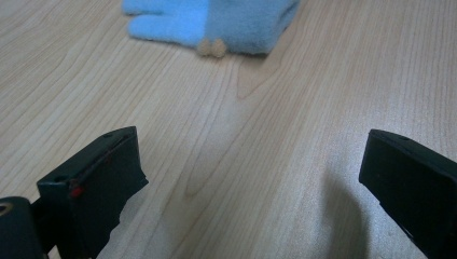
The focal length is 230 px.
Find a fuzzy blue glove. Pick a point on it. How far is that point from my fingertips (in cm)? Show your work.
Where the fingertips would meet: at (248, 145), depth ≈ 11.4 cm
Fuzzy blue glove: at (238, 26), depth ≈ 13.7 cm
Ahead = object depth - fingertip depth = 13.7 - 11.4 = 2.3 cm
Right of the fingertips ≈ -0.4 cm
Down from the fingertips ≈ -6.8 cm
Distance = √(ahead² + right² + down²) = √(2.3² + (-0.4)² + (-6.8)²) = 7.2 cm
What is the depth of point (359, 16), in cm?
15.4
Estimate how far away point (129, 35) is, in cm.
16.7
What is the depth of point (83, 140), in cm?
12.8
